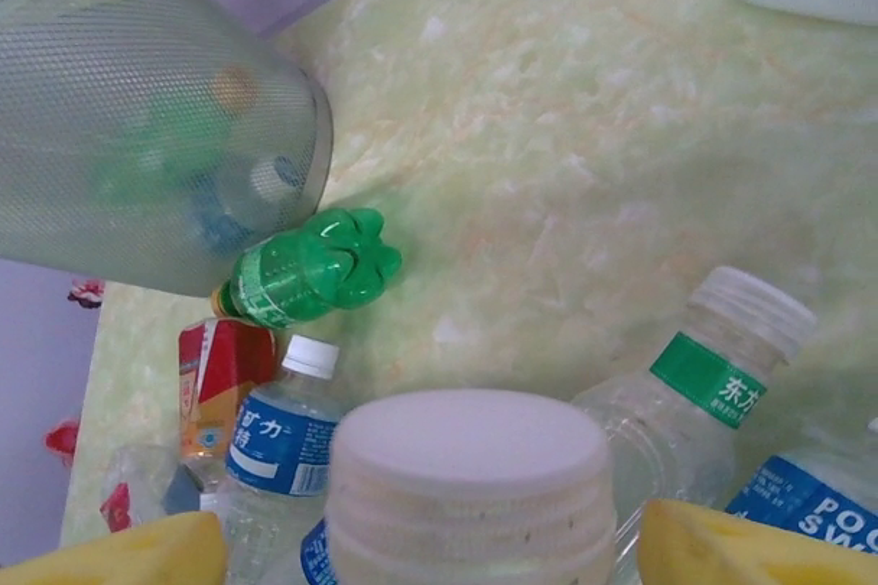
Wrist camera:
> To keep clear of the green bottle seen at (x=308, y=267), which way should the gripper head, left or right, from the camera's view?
right
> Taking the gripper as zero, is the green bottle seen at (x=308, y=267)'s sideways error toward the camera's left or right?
left
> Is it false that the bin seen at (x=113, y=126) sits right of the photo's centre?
yes
